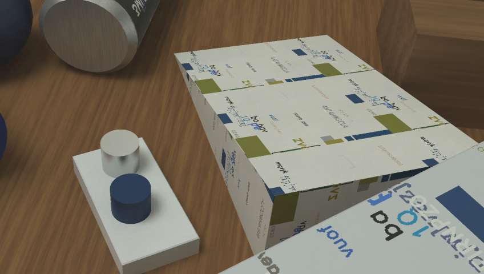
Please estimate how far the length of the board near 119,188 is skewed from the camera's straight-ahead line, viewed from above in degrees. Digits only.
32
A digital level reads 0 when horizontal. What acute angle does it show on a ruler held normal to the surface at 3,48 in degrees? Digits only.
12
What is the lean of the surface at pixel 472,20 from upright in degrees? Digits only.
90
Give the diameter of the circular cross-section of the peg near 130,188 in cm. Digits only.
1.7
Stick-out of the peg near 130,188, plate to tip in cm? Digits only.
1.3
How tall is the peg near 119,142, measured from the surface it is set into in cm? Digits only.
1.4
